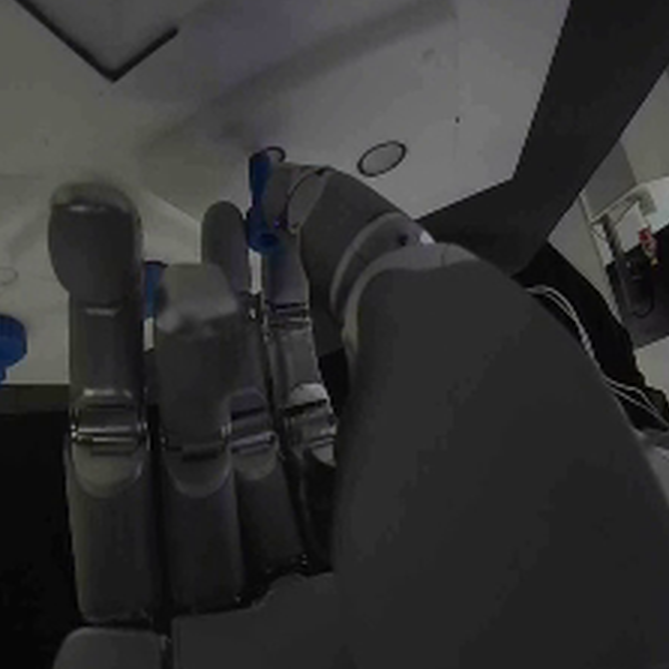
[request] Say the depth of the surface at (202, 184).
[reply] 0.144 m
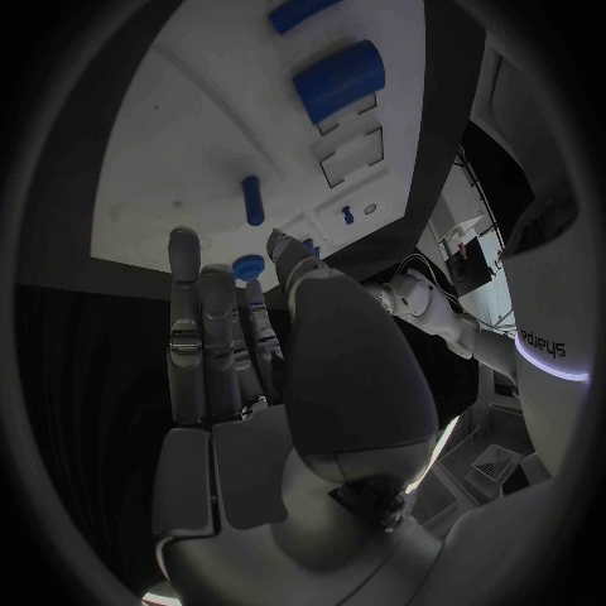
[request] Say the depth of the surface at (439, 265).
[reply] 1.213 m
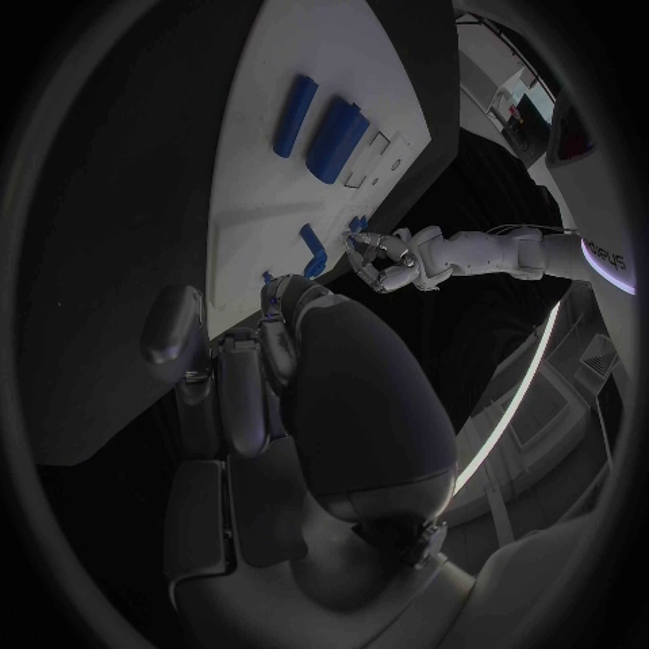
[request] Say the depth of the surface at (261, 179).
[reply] 0.123 m
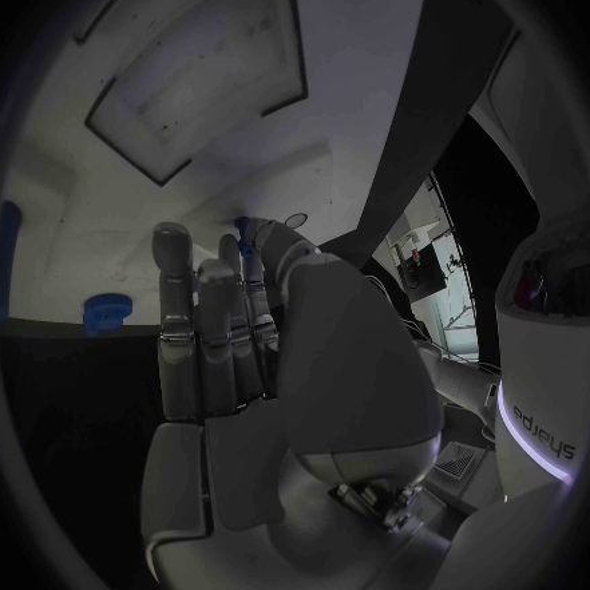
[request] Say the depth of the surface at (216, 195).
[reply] 0.098 m
